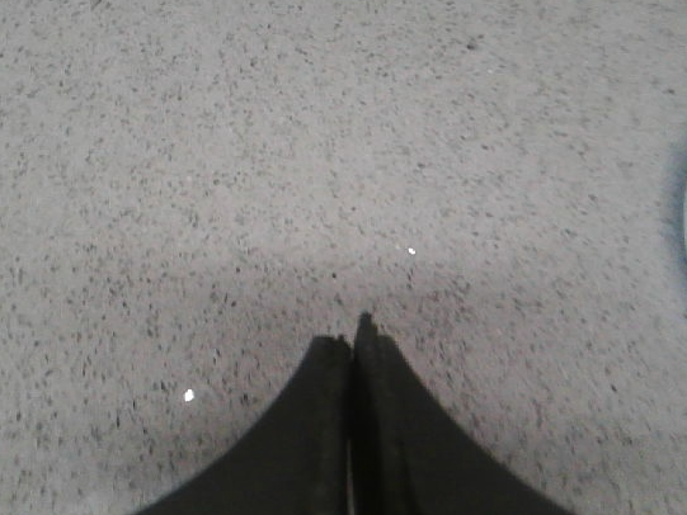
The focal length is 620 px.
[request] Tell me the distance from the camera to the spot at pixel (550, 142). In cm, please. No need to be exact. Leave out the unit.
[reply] 29
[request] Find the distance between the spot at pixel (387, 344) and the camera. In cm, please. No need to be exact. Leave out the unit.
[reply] 12
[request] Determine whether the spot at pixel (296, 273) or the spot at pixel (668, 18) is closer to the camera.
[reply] spot at pixel (296, 273)
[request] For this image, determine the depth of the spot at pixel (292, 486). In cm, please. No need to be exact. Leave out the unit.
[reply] 7
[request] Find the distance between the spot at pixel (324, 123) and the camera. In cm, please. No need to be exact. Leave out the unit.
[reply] 29
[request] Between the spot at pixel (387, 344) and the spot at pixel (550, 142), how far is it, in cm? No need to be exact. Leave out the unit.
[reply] 21
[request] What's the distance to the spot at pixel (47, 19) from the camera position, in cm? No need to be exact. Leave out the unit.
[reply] 30
